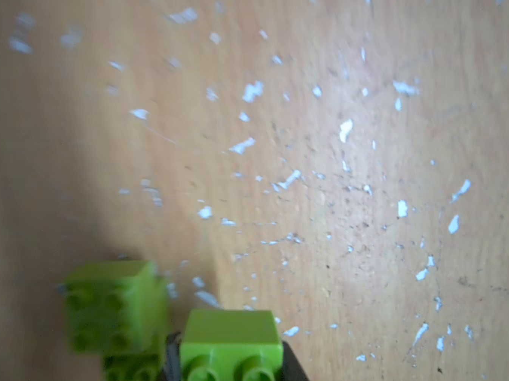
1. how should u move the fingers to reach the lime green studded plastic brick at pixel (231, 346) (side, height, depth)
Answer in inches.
0.0 inches right, 0.9 inches up, 0.6 inches back.
